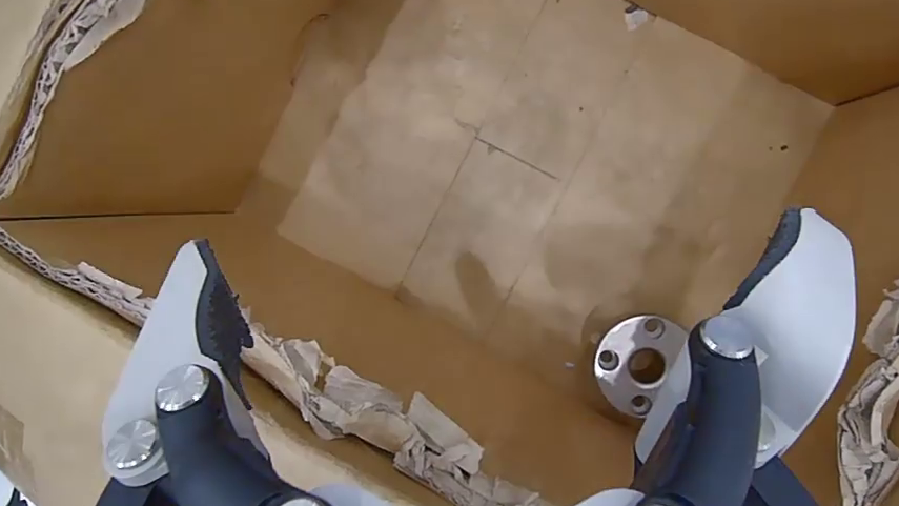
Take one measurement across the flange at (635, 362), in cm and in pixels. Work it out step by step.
True span ≈ 5.4 cm
Opposite edges: (605, 397), (672, 321)
Apparent span = √((672 − 605)² + (397 − 321)²) = 101 px
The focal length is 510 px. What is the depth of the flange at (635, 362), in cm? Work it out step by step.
Distance from the camera = focal length × true span ÷ apparent span = 510 × 5.4 ÷ 101 = 27.3 cm
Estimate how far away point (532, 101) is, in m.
0.297
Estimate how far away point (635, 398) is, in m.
0.273
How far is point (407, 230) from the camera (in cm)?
30.4
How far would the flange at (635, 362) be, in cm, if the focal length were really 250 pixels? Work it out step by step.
Distance from the camera = focal length × true span ÷ apparent span = 250 × 5.4 ÷ 101 = 13.4 cm
